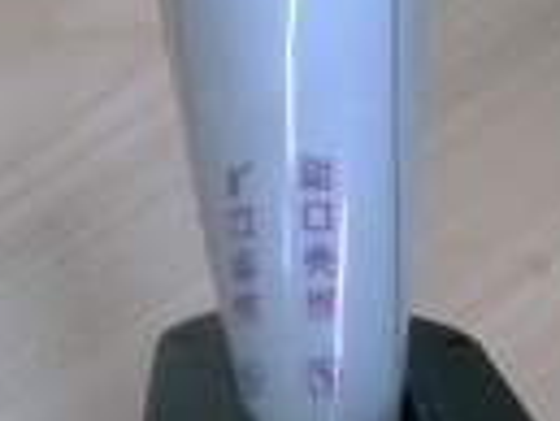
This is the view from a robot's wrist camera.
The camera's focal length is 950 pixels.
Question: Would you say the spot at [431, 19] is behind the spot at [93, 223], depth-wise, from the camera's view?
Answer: yes

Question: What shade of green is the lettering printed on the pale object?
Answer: The lettering isn't green; it is pinkish purple.

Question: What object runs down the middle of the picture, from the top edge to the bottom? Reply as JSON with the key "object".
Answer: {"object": "tube"}

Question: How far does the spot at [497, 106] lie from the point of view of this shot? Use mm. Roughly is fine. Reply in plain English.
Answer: Roughly 225 millimetres.

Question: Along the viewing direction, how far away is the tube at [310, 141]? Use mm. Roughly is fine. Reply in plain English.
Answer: Close to 81 millimetres.

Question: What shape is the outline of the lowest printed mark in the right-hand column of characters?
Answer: A square

